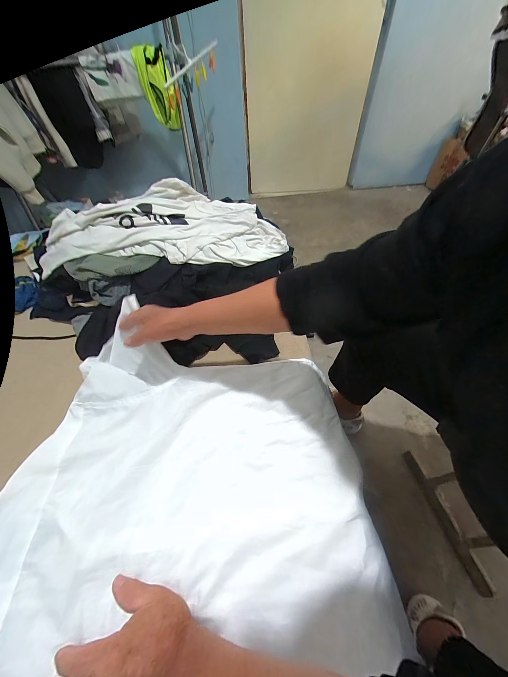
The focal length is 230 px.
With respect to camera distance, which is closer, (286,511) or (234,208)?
(286,511)

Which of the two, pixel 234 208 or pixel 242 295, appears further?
pixel 234 208

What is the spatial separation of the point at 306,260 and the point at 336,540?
1578 mm

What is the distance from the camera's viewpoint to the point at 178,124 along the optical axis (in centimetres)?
125.3

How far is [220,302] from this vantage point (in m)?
0.39

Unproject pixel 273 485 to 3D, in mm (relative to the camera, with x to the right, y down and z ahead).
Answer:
(31, 237, 377)

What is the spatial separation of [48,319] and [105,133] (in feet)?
4.06

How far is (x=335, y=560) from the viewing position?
316 mm

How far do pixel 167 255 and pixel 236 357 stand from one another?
0.31 meters

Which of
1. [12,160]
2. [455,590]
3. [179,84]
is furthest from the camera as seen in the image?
[179,84]

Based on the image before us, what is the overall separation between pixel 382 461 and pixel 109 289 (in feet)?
2.91

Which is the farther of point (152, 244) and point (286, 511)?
point (152, 244)

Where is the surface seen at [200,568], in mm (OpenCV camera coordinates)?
(-71, 309, 315)

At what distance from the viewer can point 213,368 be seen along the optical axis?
1.619ft

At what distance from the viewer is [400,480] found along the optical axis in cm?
67.2

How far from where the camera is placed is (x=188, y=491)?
1.209 ft

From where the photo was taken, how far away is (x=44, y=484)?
372 millimetres

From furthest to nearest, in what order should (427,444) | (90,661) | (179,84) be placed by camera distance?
1. (179,84)
2. (427,444)
3. (90,661)

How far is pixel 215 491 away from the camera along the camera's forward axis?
1.215 feet

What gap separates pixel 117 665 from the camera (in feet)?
0.81

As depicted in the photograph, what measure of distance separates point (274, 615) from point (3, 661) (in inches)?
12.35

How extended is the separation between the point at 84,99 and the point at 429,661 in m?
2.09

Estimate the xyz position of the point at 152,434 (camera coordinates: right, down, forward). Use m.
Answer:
(-0.183, 0.173, 0.421)
